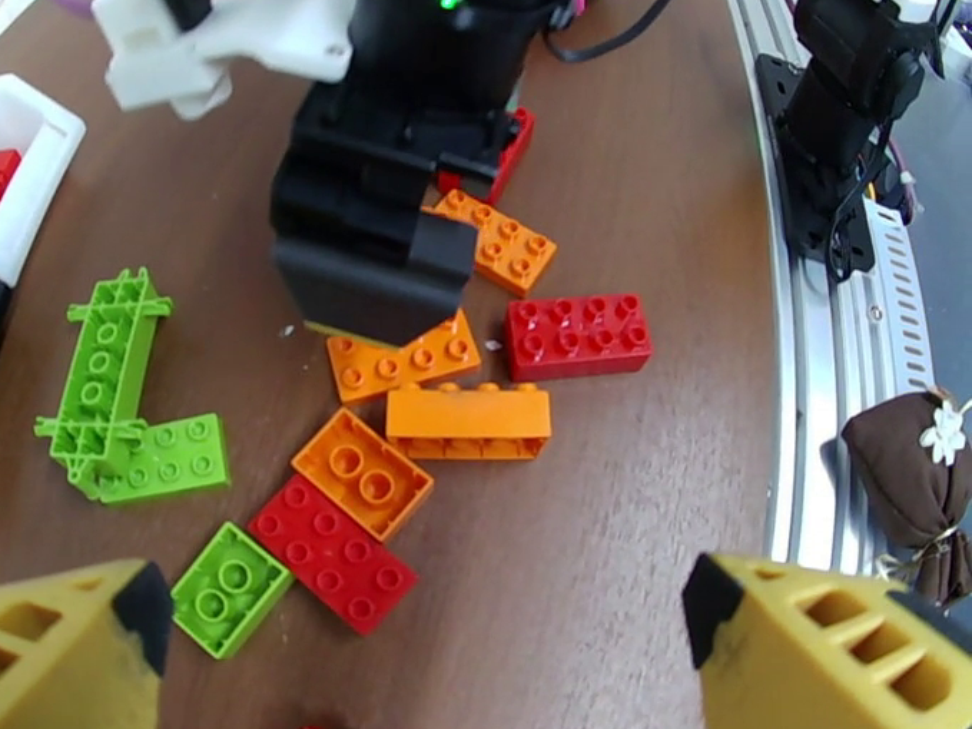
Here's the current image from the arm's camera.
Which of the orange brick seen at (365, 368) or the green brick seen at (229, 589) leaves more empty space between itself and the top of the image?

the green brick

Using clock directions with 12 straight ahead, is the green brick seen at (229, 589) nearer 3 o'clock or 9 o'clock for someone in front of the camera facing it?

3 o'clock

